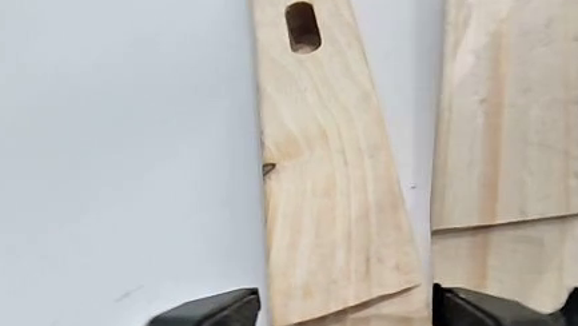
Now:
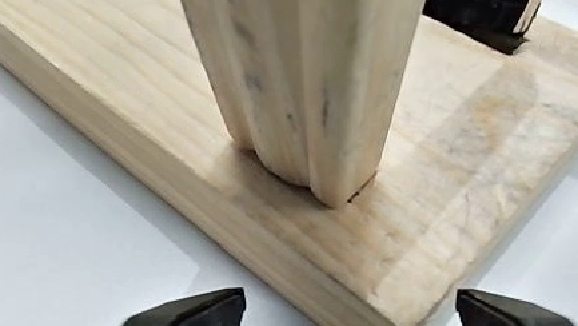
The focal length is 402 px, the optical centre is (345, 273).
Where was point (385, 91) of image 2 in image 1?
out of view
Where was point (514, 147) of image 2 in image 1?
out of view
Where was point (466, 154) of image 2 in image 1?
out of view
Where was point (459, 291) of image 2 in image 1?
on the gripper
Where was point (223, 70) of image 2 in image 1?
out of view
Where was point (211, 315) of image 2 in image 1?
on the gripper
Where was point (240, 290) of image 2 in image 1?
on the gripper
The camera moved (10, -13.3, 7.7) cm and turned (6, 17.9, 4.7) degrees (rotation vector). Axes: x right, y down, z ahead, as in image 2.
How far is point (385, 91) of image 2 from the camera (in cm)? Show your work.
In image 1: out of view, so can't triangulate
Estimated depth ≈ 7.4 cm
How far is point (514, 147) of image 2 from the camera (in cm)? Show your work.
In image 1: out of view, so can't triangulate
Estimated depth ≈ 11.5 cm
